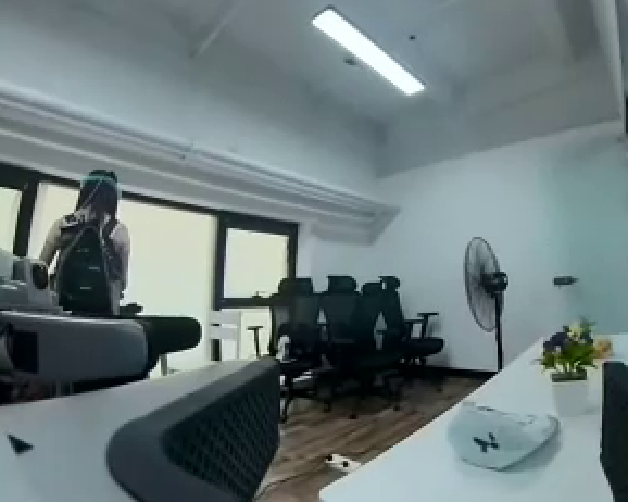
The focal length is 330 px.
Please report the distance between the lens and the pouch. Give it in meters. approx. 0.36 meters
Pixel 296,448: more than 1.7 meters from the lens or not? yes
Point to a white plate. not in this picture
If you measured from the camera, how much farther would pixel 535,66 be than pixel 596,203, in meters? approx. 0.49 meters
